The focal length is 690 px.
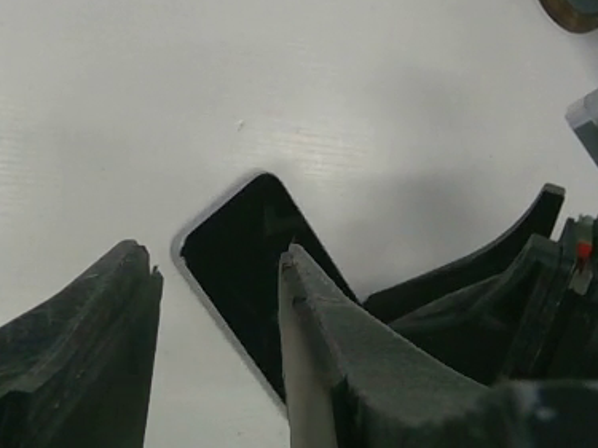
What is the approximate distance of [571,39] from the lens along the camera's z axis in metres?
0.525

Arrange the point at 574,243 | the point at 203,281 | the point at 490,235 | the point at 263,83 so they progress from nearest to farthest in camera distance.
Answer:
the point at 574,243, the point at 203,281, the point at 263,83, the point at 490,235

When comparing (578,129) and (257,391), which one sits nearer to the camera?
(578,129)

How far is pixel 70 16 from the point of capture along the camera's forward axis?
31.6 centimetres

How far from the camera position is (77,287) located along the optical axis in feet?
0.364

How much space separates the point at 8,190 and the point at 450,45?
29.4 cm

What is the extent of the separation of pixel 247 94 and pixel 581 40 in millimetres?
298

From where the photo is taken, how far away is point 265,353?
35.8 centimetres

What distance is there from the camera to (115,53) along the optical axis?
32.7cm

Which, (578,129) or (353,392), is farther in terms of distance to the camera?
(578,129)

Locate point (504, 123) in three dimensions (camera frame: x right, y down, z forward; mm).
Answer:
(138, -69, 477)

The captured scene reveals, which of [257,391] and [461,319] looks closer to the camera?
[461,319]

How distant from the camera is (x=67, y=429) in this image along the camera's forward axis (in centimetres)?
7.5

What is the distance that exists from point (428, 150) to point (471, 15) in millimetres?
105

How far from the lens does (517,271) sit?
11.25 inches

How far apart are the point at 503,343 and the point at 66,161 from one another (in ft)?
0.681

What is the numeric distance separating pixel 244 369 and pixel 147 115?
0.137 metres

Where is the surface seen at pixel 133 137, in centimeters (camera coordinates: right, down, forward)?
(-8.1, -4.2, 33.0)

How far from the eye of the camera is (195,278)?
0.344m

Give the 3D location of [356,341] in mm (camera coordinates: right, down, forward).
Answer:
(7, 15, 91)

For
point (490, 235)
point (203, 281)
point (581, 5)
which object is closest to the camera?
point (203, 281)

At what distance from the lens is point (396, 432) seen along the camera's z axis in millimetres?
43

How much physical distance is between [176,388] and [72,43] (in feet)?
0.567
